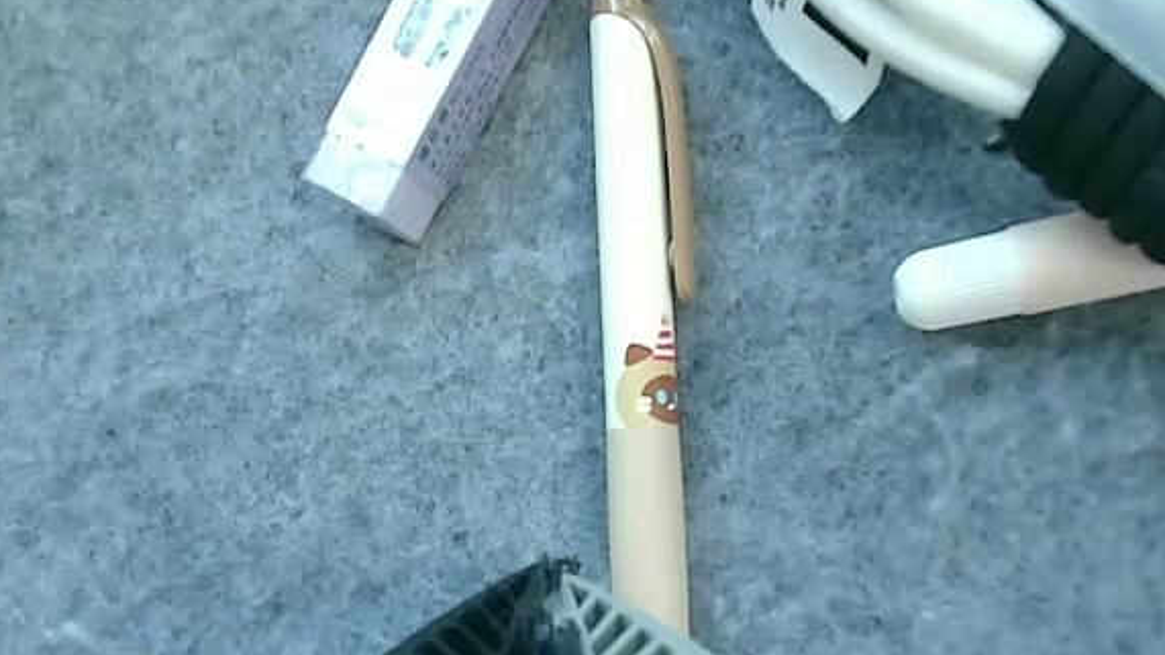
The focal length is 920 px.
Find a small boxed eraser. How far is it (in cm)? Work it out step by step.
Pixel: (439, 76)
Endpoints: (372, 38), (497, 103)
Size in the image = √((497 − 372)² + (103 − 38)²) = 141 px
Real size ≈ 2.1 cm
Distance from the camera = focal length × real size / size in the image = 920 × 2.1 / 141 = 13.7 cm
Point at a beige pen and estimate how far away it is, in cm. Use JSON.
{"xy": [641, 345], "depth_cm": 13.4}
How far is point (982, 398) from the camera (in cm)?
13.0
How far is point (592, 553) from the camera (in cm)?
13.9
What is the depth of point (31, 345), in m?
0.165
